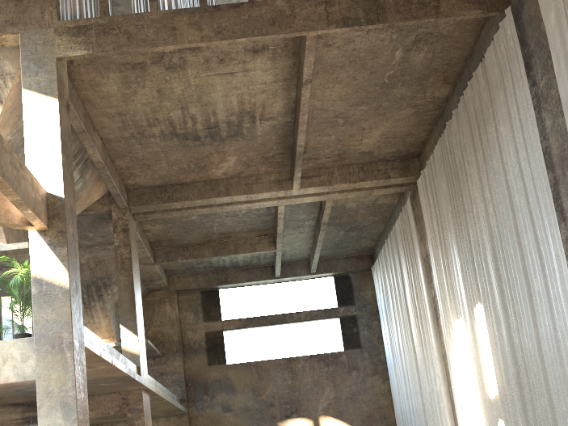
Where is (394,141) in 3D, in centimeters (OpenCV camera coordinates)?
(288, -182, 1901)

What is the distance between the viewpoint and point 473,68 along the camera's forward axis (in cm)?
1530

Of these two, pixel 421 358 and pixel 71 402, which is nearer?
pixel 71 402

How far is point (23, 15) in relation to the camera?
12.9 metres

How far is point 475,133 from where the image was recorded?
14.9 metres

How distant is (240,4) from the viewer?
1307 centimetres

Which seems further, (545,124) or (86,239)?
(86,239)

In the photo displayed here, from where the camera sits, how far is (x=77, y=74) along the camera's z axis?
1426 cm

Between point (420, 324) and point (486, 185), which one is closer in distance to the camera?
point (486, 185)

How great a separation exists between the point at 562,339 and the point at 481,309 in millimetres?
3903

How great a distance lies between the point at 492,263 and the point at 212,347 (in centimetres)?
1569

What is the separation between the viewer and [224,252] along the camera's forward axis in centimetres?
2475

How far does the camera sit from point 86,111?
50.9 ft

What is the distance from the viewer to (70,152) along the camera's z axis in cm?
1269

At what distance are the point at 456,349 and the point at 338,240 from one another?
977cm

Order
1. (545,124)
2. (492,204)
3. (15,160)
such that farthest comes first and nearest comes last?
1. (492,204)
2. (545,124)
3. (15,160)

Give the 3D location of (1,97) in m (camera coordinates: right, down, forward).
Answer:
(-5.19, -2.10, 13.37)

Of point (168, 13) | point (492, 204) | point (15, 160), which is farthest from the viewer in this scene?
point (492, 204)

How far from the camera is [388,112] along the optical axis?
57.2 feet

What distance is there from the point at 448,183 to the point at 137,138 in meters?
7.37

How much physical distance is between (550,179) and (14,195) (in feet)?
27.6

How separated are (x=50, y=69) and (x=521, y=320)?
9545 millimetres

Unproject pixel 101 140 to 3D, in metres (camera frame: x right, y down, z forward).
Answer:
(-4.26, -1.67, 16.86)
